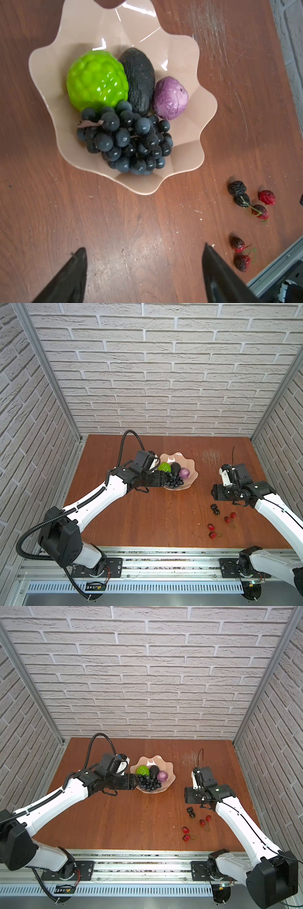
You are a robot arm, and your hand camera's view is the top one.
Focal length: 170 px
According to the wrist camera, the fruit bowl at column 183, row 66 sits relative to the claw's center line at 9cm up.
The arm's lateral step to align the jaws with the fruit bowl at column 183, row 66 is 7cm to the right.
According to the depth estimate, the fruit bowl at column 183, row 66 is 29cm from the camera.
